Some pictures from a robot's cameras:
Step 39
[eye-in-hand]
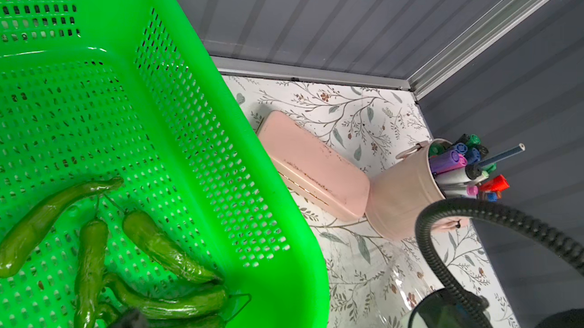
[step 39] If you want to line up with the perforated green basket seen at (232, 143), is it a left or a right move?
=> left
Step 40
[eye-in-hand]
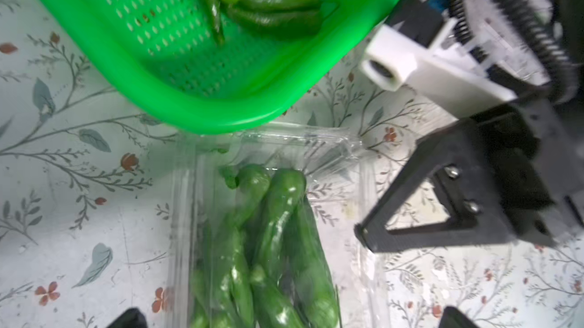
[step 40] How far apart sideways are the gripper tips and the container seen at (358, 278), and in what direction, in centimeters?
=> 6.1 right
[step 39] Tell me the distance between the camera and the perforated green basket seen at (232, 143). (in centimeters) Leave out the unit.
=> 26.1
